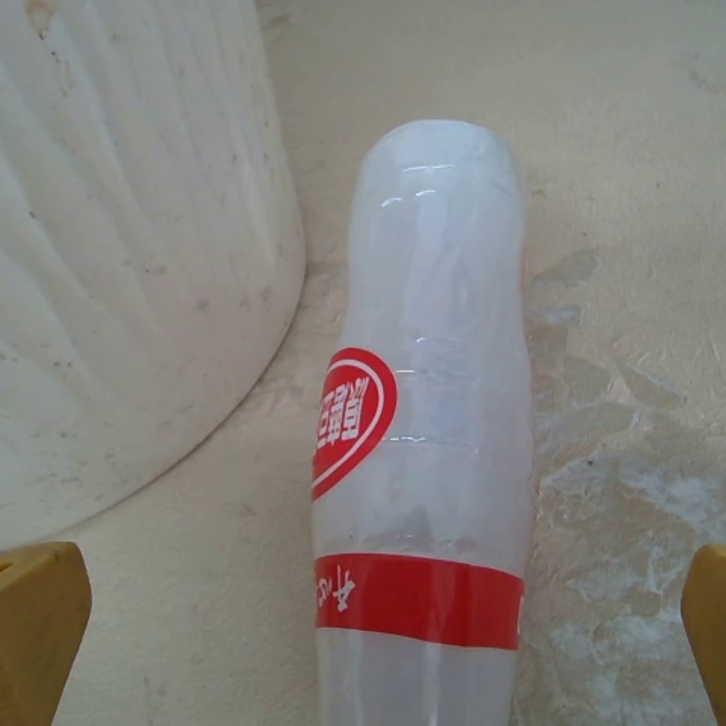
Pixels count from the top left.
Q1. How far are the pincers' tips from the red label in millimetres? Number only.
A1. 24

